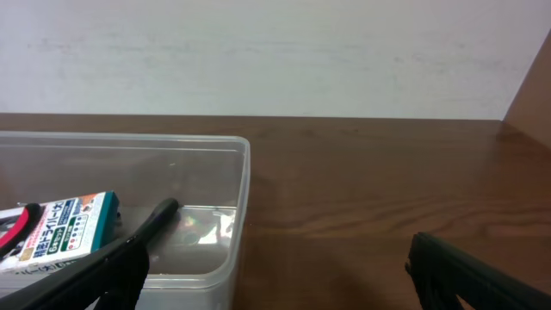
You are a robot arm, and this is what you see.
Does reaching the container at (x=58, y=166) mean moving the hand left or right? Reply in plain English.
With the gripper as reference, the container at (x=58, y=166) sits to the left.
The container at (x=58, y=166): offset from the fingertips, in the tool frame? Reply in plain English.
The hand-frame displacement from the fingertips to the container at (x=58, y=166) is 25.6 centimeters to the left, 7.9 centimeters down and 21.8 centimeters forward.
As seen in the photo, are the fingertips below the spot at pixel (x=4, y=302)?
No.
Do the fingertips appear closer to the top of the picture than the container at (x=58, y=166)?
No.
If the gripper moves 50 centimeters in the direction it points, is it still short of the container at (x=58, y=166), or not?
No
